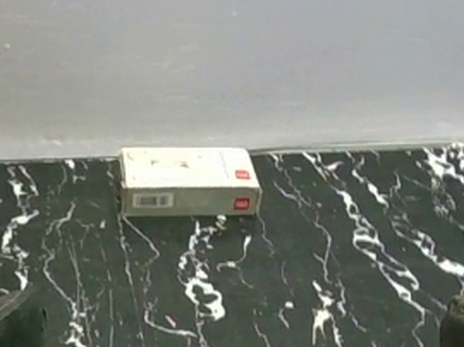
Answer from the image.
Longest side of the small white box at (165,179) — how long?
11.0 centimetres

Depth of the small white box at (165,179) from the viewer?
54.8 centimetres

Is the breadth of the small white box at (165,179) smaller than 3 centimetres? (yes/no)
no

